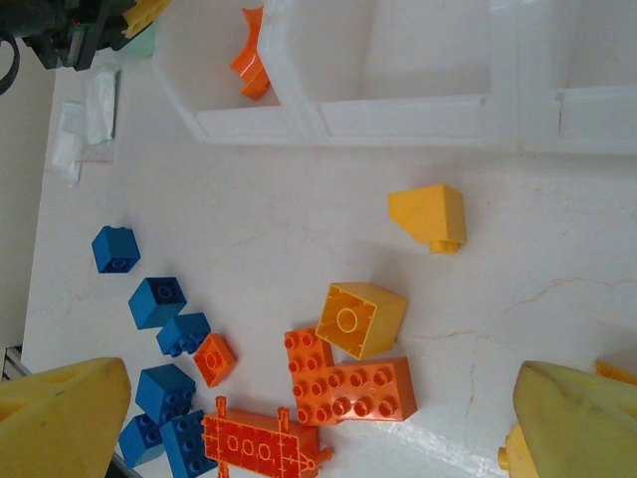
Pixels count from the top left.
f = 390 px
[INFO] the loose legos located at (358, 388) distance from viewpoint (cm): 23.1
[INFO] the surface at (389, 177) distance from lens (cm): 24.8
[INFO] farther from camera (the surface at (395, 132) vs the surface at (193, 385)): surface at (193, 385)
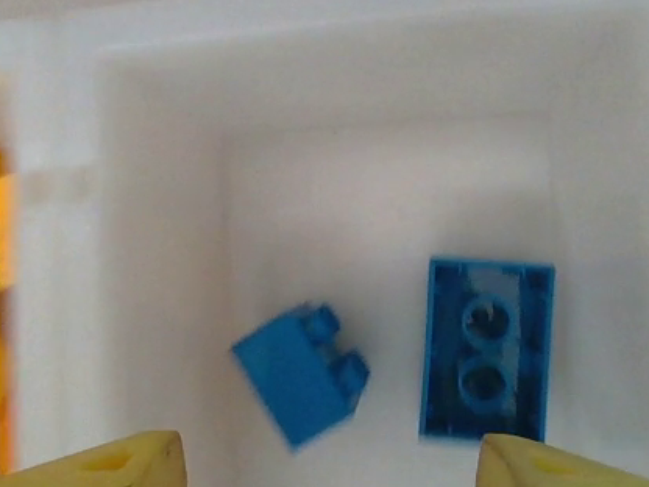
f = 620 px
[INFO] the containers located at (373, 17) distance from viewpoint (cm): 11.3
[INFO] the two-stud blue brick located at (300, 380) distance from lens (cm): 15.3
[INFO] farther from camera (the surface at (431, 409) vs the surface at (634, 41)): surface at (431, 409)
